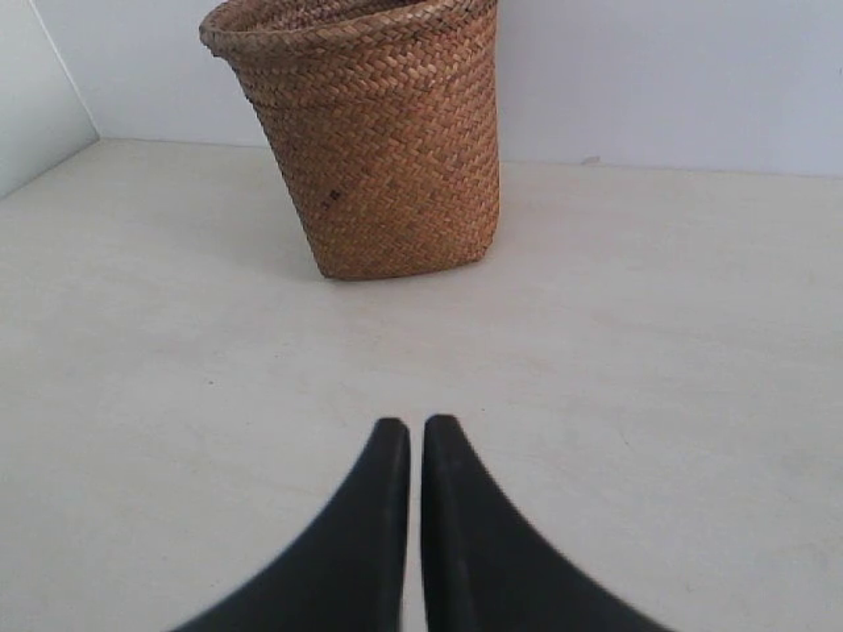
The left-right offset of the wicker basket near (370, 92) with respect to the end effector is 1.2 inches left.
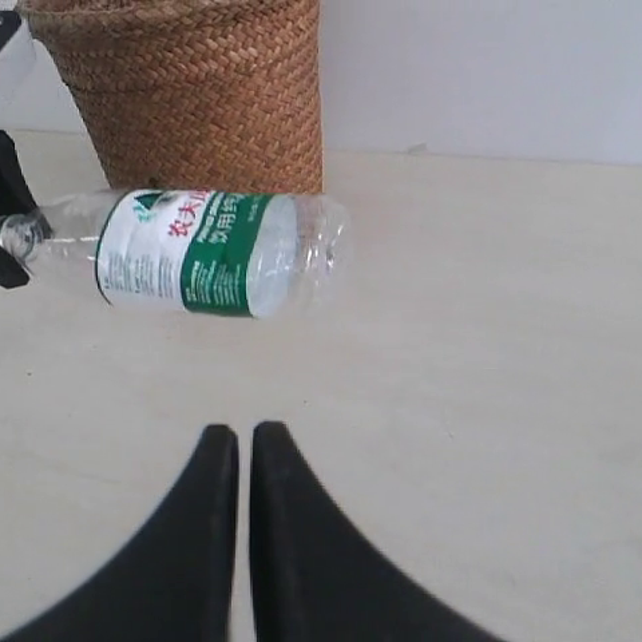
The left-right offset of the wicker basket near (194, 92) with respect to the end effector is 1.3 inches left.
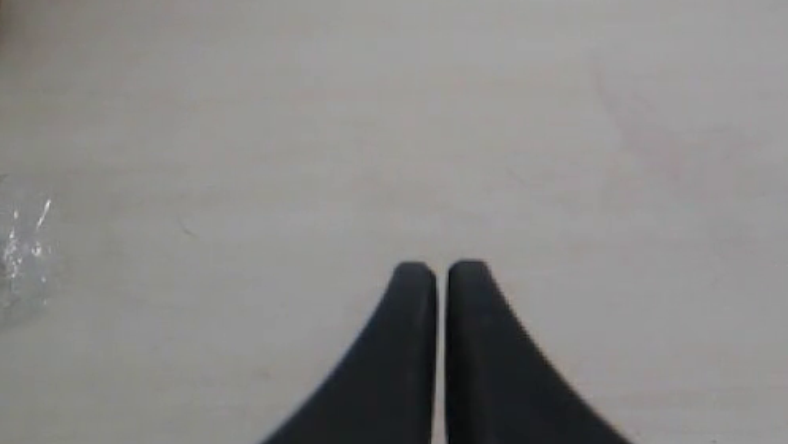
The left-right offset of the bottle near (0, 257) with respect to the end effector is 8.0 inches left.
